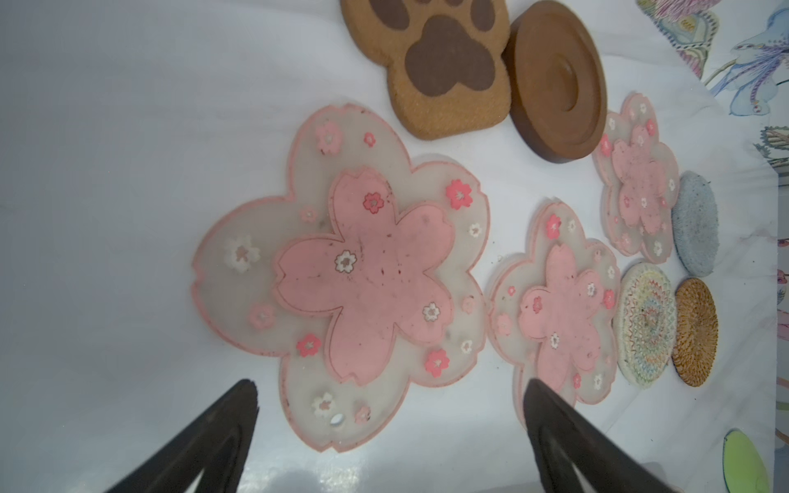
- jaw alignment to the pink translucent flower coaster @ (x=341, y=277): left: 2.3 cm, up: 1.1 cm
- fingertip approach distance the pink translucent flower coaster @ (x=341, y=277): 5.3 cm
